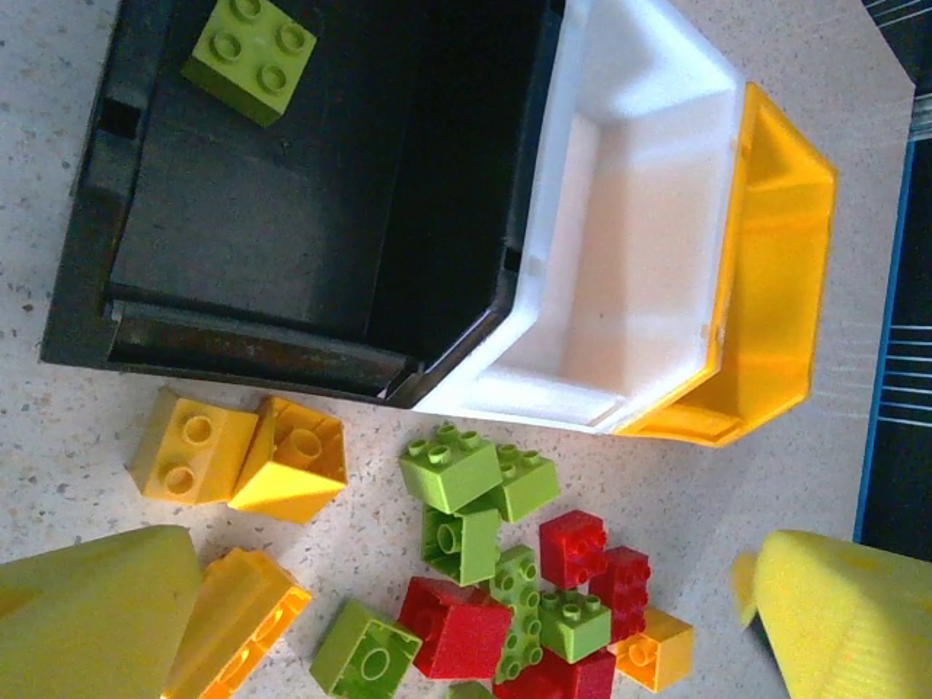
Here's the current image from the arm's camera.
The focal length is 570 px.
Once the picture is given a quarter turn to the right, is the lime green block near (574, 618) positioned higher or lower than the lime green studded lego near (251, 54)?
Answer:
lower
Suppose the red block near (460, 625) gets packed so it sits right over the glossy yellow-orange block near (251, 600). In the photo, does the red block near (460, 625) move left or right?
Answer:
left
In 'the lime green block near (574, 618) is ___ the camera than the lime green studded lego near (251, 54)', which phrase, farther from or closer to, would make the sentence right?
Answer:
farther from
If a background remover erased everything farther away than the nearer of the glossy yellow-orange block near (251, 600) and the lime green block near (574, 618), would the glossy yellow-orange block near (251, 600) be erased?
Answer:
no
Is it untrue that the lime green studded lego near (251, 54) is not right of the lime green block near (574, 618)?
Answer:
no
